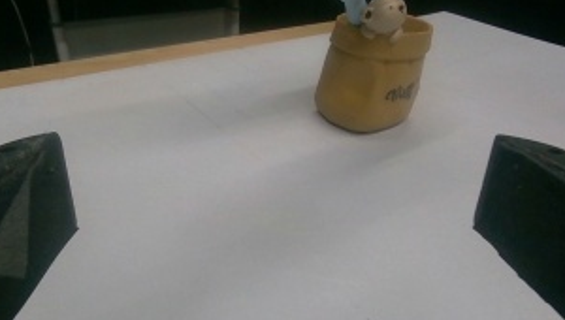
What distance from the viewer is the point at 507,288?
0.210m

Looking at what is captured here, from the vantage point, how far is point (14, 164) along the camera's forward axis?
2.68 inches

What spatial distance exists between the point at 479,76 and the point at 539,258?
0.433 metres

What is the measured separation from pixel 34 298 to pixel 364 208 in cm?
18.3

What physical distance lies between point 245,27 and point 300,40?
59.66 inches

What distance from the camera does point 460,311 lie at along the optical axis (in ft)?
0.639

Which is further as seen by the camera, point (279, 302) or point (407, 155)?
point (407, 155)

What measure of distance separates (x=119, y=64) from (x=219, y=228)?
269 millimetres

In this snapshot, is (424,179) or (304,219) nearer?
(304,219)

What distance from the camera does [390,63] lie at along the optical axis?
303 millimetres

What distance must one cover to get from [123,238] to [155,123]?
5.09 inches

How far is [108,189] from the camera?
244 millimetres

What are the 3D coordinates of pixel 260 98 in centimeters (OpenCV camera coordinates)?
(-2.0, -5.5, 37.3)

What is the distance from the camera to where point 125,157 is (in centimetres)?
27.5

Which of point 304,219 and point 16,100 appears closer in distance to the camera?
point 304,219

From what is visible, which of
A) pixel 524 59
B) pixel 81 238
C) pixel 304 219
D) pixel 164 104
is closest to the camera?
pixel 81 238

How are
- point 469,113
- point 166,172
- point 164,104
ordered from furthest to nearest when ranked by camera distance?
point 469,113, point 164,104, point 166,172

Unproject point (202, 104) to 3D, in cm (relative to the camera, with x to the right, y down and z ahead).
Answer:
(-7.0, -4.8, 35.4)

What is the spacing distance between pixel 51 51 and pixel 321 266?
64.61 inches

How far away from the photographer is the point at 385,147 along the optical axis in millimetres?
318

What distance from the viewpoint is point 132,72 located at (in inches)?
15.84

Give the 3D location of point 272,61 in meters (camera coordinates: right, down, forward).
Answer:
(-0.012, -0.109, 0.458)

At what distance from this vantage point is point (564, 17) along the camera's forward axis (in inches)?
44.07
